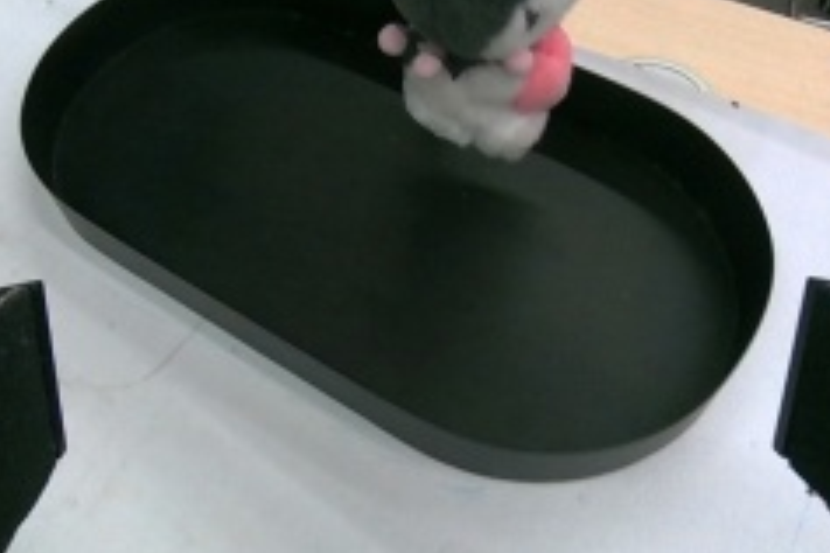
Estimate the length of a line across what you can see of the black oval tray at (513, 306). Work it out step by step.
Physical span ~ 29.8 cm
Edge pixels: (83, 16), (722, 381)
Span in pixels = sqrt((722 - 83)**2 + (381 - 16)**2) = 736 px
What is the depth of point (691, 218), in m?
0.282
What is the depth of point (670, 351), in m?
0.257
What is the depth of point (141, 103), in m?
0.345
